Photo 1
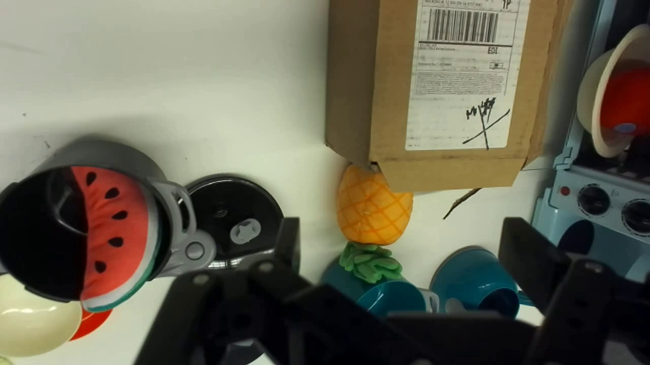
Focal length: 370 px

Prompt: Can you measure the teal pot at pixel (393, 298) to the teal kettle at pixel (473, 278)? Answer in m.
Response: 0.142

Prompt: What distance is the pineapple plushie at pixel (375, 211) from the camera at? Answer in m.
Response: 0.364

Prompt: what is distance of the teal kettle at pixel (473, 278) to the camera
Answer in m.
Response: 0.503

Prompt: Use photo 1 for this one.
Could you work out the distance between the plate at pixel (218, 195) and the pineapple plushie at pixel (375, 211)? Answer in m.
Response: 0.154

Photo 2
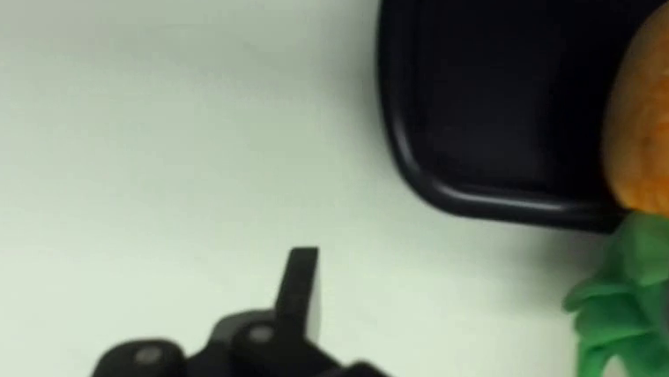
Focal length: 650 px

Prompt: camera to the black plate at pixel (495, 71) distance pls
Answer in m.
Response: 0.288

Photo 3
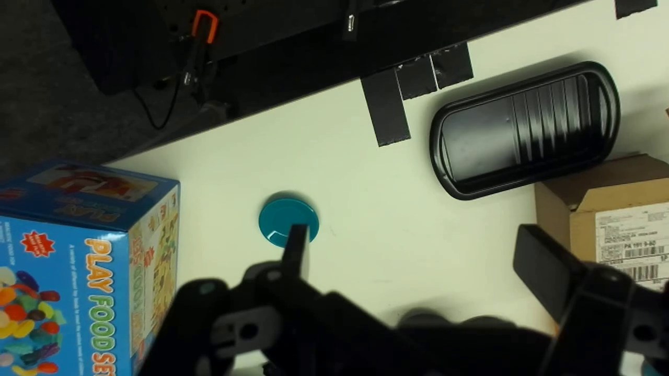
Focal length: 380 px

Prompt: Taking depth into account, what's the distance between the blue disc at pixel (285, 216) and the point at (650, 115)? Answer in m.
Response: 0.551

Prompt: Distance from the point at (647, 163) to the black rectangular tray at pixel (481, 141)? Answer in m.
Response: 0.213

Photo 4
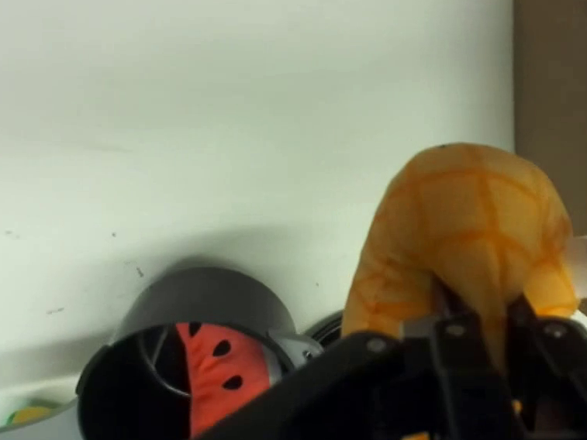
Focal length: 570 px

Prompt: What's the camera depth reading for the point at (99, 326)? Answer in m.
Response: 0.368

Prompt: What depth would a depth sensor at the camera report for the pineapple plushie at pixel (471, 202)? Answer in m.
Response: 0.151

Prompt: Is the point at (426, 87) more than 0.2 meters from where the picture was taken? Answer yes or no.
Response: Yes

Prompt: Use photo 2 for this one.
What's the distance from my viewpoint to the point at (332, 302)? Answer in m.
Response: 0.295

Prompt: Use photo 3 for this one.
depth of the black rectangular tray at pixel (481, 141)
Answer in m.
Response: 0.564

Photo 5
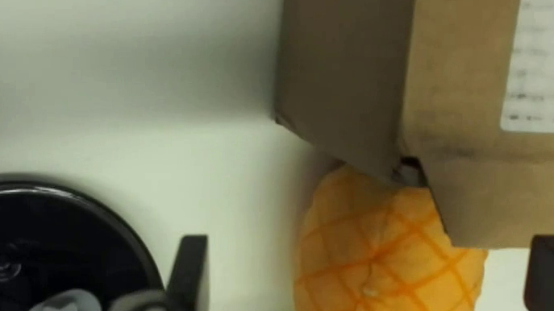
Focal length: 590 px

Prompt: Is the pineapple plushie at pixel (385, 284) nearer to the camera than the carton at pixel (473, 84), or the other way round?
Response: carton

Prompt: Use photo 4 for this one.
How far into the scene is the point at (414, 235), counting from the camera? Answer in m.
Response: 0.156

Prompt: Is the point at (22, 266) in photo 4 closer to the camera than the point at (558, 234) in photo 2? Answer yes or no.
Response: No

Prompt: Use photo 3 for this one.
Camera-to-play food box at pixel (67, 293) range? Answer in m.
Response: 0.516

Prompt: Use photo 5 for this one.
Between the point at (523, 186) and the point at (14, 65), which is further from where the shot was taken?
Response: point at (14, 65)

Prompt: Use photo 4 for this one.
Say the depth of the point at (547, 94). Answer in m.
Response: 0.295

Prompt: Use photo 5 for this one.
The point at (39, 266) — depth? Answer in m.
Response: 0.233

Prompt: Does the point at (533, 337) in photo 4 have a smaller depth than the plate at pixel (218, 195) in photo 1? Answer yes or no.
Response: Yes

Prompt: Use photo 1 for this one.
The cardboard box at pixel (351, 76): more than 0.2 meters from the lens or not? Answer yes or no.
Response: Yes

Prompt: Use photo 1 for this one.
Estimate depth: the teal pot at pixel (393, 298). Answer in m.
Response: 0.429

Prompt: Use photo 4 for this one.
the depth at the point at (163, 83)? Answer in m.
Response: 0.332

